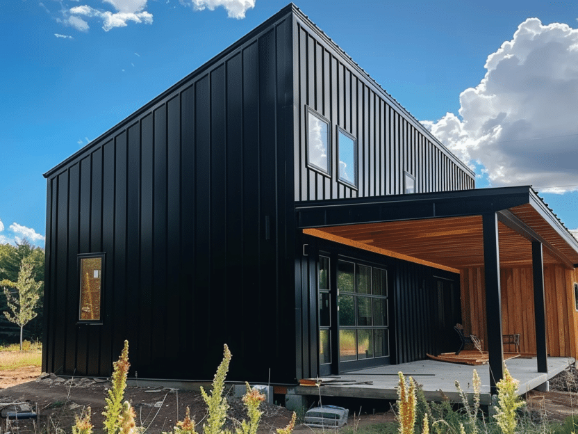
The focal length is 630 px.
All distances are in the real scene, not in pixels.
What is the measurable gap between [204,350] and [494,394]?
4.52m

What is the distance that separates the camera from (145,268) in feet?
35.3

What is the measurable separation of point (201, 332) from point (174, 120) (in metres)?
3.61

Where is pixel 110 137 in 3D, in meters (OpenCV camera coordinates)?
(-3.23, -1.44, 11.48)

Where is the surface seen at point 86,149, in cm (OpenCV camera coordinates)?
(-374, -124, 1177)

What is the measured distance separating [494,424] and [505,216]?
9.29 ft

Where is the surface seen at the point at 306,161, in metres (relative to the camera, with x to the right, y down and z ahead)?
(0.26, -0.86, 9.77)

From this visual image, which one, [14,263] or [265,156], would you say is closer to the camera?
[265,156]

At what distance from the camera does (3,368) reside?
14.8 meters

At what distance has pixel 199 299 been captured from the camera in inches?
398

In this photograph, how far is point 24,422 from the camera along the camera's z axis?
845 cm

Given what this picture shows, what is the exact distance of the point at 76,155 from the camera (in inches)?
469

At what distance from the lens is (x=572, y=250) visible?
12659 mm

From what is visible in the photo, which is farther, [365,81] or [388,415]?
[365,81]

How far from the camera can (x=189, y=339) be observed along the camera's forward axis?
10.1 m

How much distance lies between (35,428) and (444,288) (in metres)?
10.9

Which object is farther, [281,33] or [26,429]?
[281,33]

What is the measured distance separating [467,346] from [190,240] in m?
9.54

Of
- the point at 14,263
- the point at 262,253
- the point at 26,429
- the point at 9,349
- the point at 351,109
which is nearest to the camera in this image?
the point at 26,429

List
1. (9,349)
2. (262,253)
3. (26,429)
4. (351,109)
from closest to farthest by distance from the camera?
(26,429)
(262,253)
(351,109)
(9,349)

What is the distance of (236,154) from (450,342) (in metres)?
8.98

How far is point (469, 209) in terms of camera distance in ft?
25.8

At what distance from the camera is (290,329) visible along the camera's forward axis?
903cm
